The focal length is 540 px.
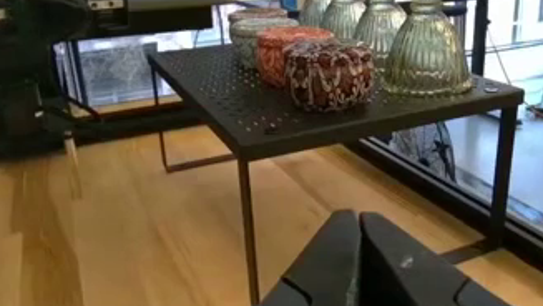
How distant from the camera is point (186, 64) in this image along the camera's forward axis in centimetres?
53.3

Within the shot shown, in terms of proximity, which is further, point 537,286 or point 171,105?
point 171,105

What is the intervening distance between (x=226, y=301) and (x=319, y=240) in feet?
1.071

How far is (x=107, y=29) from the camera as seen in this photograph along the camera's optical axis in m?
0.631

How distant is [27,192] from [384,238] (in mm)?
589

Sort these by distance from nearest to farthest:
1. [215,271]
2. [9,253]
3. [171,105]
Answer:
[215,271], [9,253], [171,105]

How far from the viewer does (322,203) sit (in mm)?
532

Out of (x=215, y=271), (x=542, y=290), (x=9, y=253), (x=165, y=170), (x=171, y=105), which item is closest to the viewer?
(x=542, y=290)

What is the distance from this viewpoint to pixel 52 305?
413 millimetres

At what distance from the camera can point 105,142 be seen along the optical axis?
741 mm

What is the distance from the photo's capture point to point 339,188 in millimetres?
560

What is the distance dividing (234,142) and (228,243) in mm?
179

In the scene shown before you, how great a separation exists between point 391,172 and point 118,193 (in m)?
0.293

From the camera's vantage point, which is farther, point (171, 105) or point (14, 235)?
point (171, 105)

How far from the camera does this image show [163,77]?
0.512 meters

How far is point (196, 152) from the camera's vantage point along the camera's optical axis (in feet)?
2.247

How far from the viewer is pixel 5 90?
0.689 m

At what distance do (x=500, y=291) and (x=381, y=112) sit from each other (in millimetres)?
161

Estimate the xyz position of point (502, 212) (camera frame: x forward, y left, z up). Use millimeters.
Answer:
(424, -186, -47)

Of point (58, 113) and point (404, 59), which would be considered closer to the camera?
point (404, 59)

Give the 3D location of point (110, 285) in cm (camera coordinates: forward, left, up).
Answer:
(43.2, 12.4, -10.2)

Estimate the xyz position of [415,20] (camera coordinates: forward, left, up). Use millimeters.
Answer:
(395, -108, 98)
